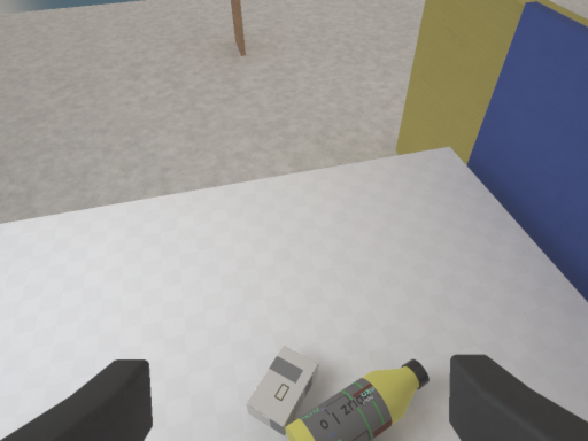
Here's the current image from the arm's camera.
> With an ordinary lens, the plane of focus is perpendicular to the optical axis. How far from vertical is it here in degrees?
~46 deg.
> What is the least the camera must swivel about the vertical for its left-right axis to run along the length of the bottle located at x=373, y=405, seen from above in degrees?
~31 deg.
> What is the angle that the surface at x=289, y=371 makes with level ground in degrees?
~0 deg.
